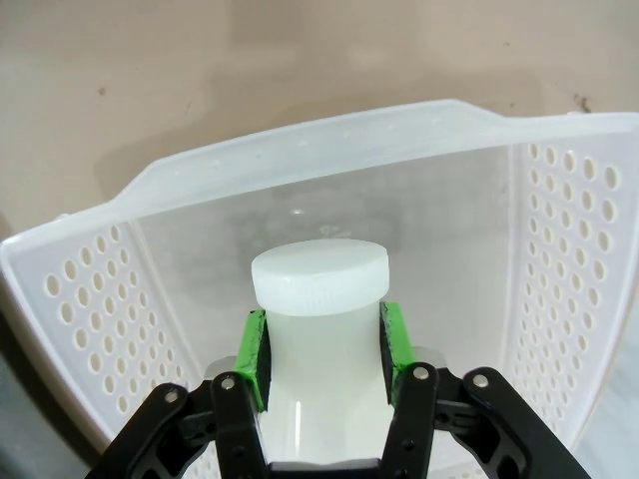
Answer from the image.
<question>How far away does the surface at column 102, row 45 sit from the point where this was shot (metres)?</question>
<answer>Approximately 0.127 metres.</answer>
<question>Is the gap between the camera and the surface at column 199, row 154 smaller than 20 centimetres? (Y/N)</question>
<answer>Y</answer>
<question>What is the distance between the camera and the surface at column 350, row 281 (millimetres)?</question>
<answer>Depth: 121 millimetres.</answer>
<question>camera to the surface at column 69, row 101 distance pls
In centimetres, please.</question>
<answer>It's 13.6 centimetres away.</answer>
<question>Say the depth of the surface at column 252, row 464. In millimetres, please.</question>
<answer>Somewhere near 70 millimetres.</answer>
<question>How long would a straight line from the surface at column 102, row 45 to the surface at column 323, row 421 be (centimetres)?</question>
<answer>About 19.2 centimetres apart.</answer>
